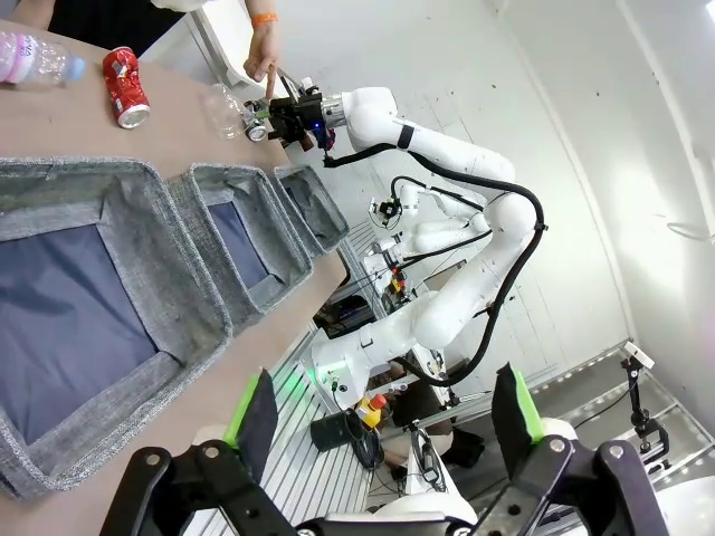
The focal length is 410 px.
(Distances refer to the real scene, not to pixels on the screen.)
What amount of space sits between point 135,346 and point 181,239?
12.4cm

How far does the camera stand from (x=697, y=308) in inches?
81.96

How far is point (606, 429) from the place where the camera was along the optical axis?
2.821 metres

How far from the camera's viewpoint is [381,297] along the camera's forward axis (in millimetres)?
2235

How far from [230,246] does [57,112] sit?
1.171 ft

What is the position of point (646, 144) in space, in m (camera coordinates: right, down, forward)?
(1.800, -0.823, 2.013)

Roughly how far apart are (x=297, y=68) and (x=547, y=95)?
2.293 meters

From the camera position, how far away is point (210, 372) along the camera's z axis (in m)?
0.476

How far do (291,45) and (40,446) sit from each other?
3.711 meters

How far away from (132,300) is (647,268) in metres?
3.439

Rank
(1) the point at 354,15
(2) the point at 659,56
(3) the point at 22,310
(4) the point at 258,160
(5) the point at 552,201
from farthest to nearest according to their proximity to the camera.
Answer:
(5) the point at 552,201 → (1) the point at 354,15 → (2) the point at 659,56 → (4) the point at 258,160 → (3) the point at 22,310

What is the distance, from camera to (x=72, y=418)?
0.859ft

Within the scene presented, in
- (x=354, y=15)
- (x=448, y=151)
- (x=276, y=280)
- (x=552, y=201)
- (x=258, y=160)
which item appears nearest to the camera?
(x=276, y=280)

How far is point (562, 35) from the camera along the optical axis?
89.71 inches

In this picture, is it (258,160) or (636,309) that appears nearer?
(258,160)

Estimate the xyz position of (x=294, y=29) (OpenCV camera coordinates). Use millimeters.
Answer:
(-579, -2140, 3053)

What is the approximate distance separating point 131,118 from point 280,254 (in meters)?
0.372

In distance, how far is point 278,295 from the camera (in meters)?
0.663

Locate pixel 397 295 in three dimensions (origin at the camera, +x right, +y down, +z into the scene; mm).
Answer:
(230, 129, 2560)

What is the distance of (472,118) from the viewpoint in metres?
3.370

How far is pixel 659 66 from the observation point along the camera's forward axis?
4.921 ft

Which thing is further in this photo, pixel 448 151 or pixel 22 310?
pixel 448 151

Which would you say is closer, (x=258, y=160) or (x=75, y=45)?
(x=75, y=45)
